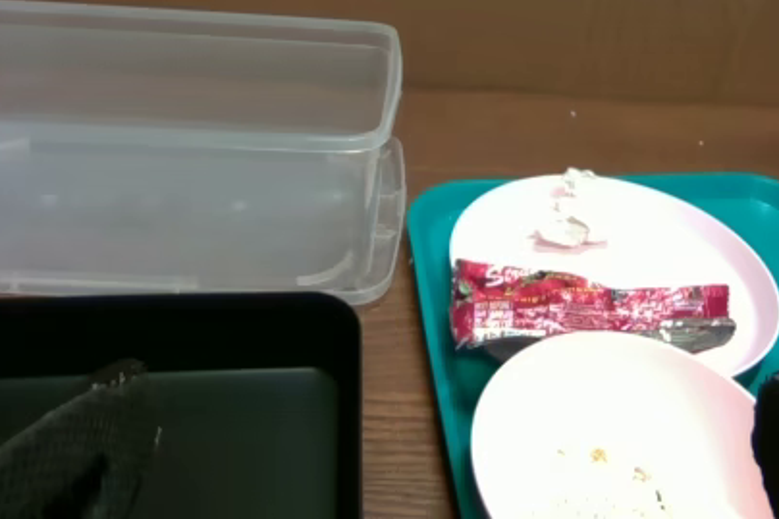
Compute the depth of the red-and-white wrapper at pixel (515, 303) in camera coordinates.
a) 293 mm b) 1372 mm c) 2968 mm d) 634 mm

a

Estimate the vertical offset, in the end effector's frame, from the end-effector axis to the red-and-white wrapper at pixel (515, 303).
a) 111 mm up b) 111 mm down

b

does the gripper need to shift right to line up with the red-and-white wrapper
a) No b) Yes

b

